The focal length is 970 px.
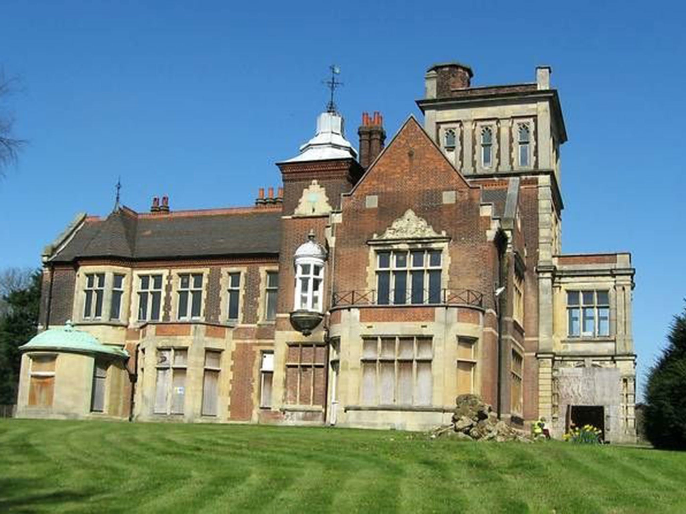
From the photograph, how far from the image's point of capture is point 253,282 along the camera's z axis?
42750 mm

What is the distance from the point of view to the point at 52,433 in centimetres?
2623

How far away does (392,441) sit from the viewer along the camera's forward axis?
25.0 m

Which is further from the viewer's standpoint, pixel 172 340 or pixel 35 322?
pixel 35 322

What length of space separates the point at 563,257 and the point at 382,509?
29.8 meters

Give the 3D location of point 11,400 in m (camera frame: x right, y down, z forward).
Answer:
(-21.87, 9.50, 64.19)

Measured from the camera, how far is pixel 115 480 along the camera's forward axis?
59.1ft

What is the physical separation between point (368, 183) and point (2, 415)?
87.2 feet

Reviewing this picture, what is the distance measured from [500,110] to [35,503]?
34309 millimetres

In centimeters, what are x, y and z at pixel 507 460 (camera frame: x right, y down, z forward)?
(353, 438, 2086)

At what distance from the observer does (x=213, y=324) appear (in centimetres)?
4169

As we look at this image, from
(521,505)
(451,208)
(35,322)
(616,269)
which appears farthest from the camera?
(35,322)

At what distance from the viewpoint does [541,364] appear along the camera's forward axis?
41969mm

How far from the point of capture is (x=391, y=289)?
3597cm

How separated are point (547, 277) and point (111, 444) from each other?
24.7 metres

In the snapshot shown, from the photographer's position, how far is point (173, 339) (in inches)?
1623

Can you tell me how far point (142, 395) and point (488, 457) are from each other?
22986 mm

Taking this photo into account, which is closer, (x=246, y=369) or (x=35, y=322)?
(x=246, y=369)

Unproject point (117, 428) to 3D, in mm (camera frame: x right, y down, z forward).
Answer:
(-6715, 5107, 28969)

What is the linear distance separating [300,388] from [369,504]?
915 inches

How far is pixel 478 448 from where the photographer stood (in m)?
22.9

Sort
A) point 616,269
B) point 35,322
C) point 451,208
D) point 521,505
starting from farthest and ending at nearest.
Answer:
point 35,322, point 616,269, point 451,208, point 521,505

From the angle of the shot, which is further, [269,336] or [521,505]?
[269,336]
